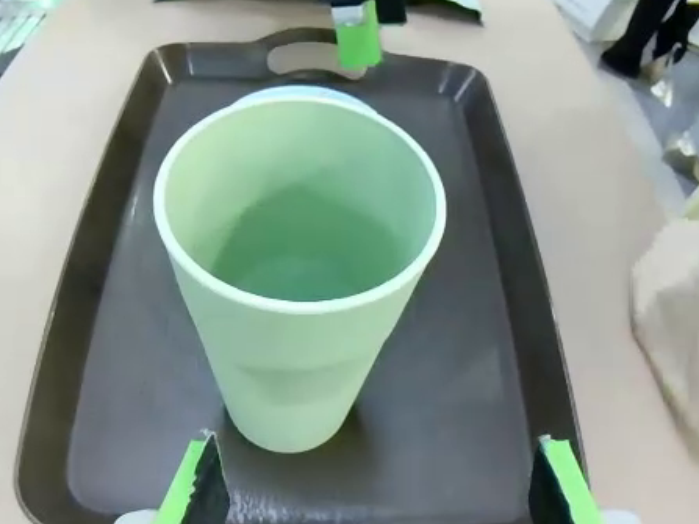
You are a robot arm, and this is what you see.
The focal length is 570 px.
Prompt: For the log: distance between the spot at pixel (369, 412) and the spot at pixel (182, 129) (metres)?
Response: 0.254m

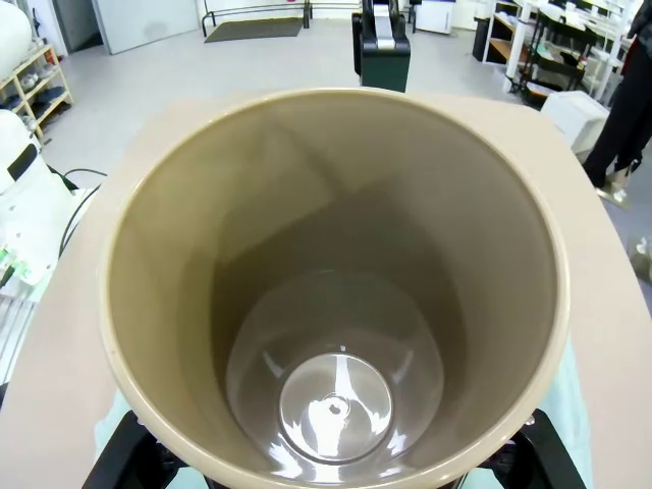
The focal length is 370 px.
Prompt: For the log: distance between the spot at pixel (274, 17) and the spot at pixel (598, 89) (metres)?
Response: 3.006m

